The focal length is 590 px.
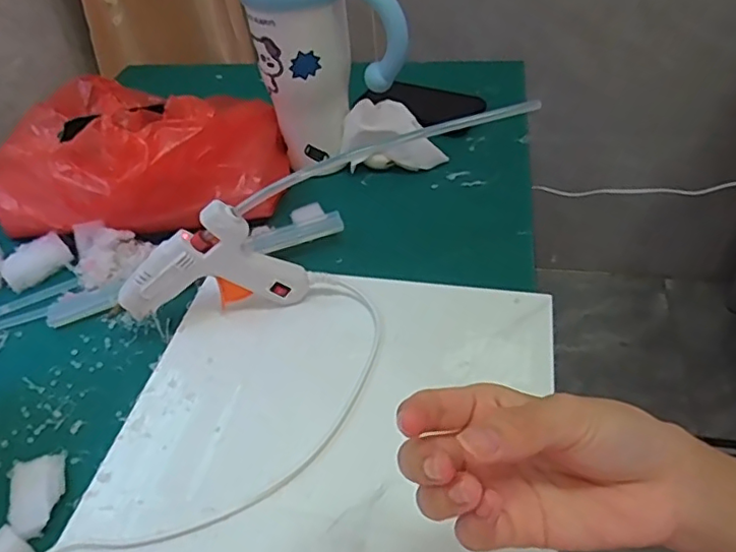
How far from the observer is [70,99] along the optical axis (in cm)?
64.4

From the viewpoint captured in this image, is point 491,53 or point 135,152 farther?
point 491,53

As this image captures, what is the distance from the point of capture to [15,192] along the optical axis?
55.8cm

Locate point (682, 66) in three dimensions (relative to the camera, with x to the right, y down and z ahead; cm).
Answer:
(58.7, -39.1, 109.4)

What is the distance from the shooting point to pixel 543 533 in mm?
220

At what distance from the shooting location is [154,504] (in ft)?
1.255

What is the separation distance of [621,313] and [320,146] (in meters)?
1.065

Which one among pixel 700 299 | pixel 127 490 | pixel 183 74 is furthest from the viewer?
pixel 700 299

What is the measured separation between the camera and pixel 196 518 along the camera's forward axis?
0.375m

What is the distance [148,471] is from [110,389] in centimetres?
9.3

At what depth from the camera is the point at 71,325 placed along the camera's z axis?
0.512m

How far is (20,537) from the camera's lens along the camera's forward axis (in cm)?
36.7

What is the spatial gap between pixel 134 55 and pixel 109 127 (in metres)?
0.583

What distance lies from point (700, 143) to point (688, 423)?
22.36 inches

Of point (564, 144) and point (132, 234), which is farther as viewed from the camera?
point (564, 144)

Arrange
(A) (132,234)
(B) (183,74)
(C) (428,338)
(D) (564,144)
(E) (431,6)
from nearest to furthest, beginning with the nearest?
(C) (428,338)
(A) (132,234)
(B) (183,74)
(E) (431,6)
(D) (564,144)

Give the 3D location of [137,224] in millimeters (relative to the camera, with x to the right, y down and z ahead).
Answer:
(-215, -49, 549)

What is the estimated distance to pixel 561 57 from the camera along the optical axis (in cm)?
113.6

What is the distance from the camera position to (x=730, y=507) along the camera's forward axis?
9.51 inches

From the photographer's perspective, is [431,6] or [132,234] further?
[431,6]

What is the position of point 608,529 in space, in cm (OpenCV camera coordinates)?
(8.7, 9.1, 21.8)

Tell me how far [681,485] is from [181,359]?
0.355 meters

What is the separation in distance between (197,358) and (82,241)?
193mm
